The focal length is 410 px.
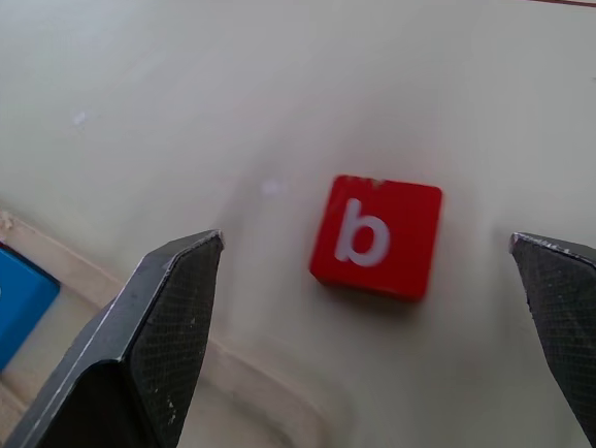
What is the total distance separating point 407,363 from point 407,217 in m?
0.04

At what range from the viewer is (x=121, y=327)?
6.2 centimetres

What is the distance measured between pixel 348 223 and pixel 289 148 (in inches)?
1.56

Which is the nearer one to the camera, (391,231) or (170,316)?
(170,316)

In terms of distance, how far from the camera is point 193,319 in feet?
0.26

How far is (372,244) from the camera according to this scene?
104 millimetres

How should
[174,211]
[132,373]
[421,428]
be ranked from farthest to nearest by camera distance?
[174,211]
[421,428]
[132,373]

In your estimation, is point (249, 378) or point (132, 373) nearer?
point (132, 373)

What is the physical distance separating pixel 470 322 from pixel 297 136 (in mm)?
77

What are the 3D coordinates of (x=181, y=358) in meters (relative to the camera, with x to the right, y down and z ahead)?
(-0.021, 0.024, 0.073)

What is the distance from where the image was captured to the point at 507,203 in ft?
0.36

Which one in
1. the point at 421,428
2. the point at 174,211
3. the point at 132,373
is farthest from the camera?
the point at 174,211

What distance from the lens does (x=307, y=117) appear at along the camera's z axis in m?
0.14

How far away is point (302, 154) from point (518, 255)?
0.07m

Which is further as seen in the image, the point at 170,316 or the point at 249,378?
the point at 249,378

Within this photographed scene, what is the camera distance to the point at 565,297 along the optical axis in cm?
7.8

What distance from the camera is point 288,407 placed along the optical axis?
9.6 centimetres

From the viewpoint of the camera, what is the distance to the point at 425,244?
0.10 meters

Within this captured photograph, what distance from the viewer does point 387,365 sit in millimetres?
98

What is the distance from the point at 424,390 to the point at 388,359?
1.0 cm

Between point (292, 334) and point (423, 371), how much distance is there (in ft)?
0.11

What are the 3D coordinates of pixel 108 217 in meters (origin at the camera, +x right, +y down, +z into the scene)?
(-0.064, -0.002, 0.136)

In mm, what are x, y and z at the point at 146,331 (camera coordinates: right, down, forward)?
(-23, 17, 63)
